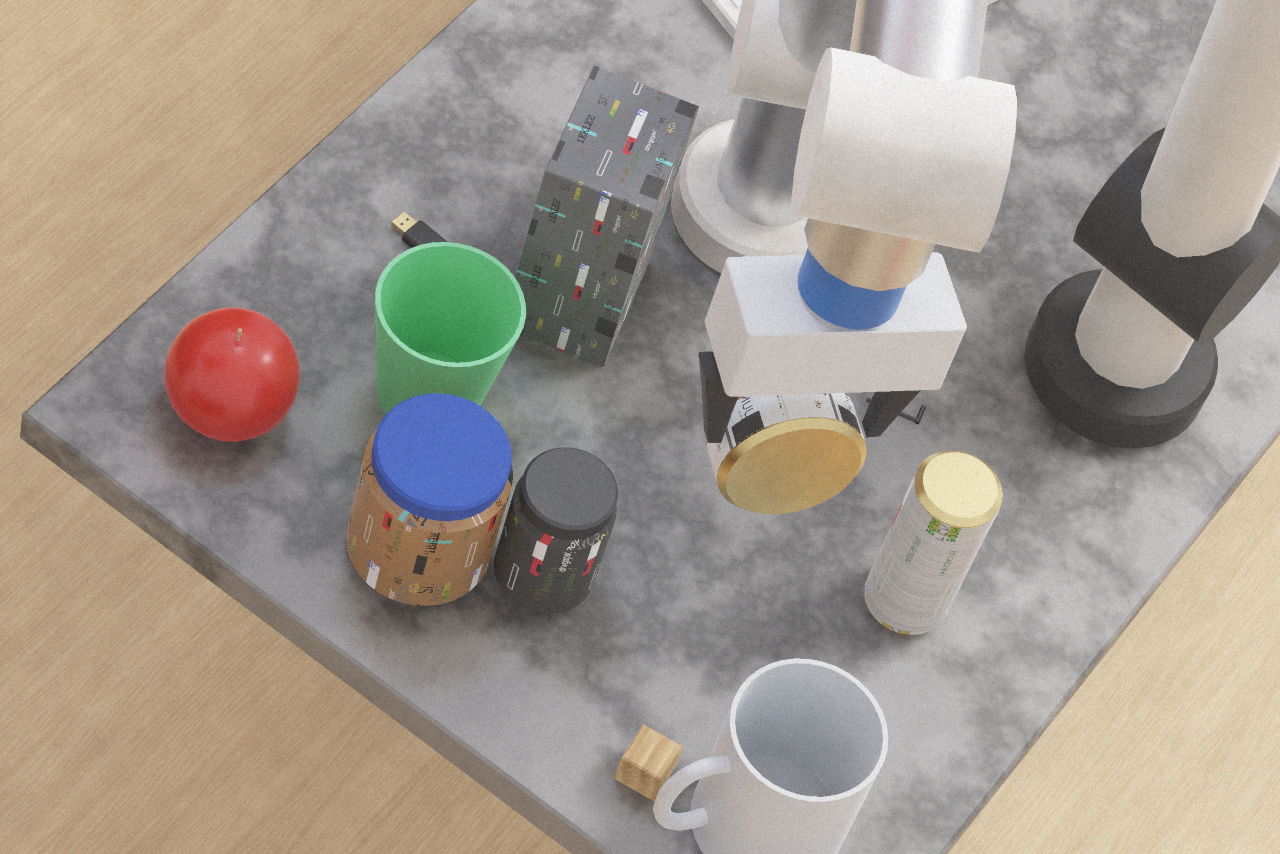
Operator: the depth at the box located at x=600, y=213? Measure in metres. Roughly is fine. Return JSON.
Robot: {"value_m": 2.2}
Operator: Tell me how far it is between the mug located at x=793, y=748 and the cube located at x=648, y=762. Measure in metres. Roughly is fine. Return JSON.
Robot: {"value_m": 0.1}
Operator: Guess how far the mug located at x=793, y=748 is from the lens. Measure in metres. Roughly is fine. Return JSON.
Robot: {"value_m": 2.2}
